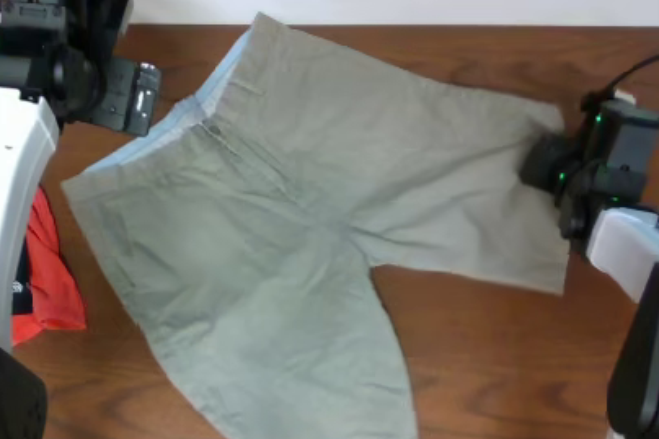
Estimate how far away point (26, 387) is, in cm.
49.5
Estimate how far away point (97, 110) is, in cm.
69.7
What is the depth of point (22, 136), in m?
0.495
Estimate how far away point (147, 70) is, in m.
0.713
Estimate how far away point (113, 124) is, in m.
0.699
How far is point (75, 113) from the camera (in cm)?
70.0
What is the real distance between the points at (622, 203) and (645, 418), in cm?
27.8
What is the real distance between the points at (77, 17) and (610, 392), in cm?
50.3
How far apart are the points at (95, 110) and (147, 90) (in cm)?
5.4
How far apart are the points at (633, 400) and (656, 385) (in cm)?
2.1
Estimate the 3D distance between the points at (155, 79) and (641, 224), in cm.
45.8
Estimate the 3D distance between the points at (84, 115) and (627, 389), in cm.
51.2
